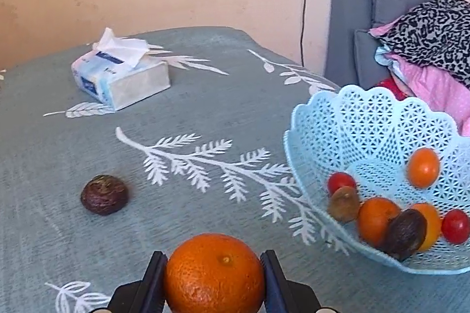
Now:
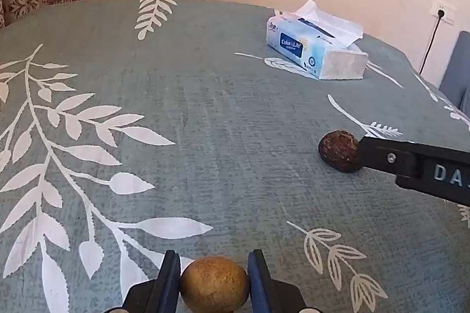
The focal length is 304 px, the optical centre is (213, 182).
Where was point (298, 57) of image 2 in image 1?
[97, 95]
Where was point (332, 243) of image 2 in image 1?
[80, 293]
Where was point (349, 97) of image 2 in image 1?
[142, 120]
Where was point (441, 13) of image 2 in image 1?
out of view
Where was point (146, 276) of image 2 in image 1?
out of view
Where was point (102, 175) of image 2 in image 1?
out of view
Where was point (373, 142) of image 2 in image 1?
moved
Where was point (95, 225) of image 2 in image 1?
out of view
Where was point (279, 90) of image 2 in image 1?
[68, 144]
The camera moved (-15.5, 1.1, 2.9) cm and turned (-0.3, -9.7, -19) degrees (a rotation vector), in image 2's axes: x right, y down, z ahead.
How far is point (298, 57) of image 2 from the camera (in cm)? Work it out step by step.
Match in image 1: (97, 95)
Lens distortion: too large to triangulate
Estimated depth ~ 36.0 cm
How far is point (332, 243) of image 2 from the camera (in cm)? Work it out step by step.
Match in image 1: (80, 293)
Lens distortion: too large to triangulate
Estimated depth ~ 17.6 cm
